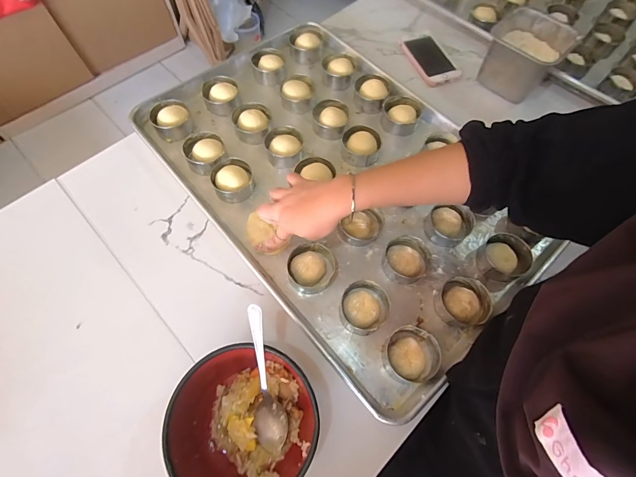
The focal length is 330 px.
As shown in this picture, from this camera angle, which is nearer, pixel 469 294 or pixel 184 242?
pixel 469 294

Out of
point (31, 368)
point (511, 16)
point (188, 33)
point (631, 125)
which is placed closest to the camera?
point (631, 125)

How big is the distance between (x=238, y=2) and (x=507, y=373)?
198.8 centimetres

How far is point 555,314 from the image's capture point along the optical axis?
0.203 metres

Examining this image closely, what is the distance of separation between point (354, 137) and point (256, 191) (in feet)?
0.575

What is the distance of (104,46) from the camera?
62.00 inches

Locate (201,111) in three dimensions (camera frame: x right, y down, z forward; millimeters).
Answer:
(-198, -215, 566)

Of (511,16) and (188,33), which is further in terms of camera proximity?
(188,33)

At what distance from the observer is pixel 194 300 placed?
1.444ft

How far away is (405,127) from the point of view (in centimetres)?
55.3

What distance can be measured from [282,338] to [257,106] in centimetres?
37.0

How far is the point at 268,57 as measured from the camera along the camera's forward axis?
0.587 metres

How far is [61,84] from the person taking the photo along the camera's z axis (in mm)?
1527

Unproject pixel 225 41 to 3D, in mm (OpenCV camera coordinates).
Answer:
(-464, -992, 1675)

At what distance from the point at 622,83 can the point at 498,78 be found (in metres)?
0.206

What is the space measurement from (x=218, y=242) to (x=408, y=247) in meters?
0.266

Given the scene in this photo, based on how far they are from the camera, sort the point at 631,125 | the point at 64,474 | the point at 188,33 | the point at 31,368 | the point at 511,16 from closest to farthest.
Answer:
1. the point at 631,125
2. the point at 64,474
3. the point at 31,368
4. the point at 511,16
5. the point at 188,33

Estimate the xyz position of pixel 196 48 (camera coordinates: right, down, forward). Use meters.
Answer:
(-0.680, -1.063, 1.858)

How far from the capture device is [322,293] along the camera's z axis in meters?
0.448

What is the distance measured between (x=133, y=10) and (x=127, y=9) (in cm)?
2.5

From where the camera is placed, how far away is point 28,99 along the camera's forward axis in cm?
146.8

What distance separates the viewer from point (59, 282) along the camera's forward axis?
44.7 cm

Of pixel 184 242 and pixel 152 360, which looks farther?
pixel 184 242
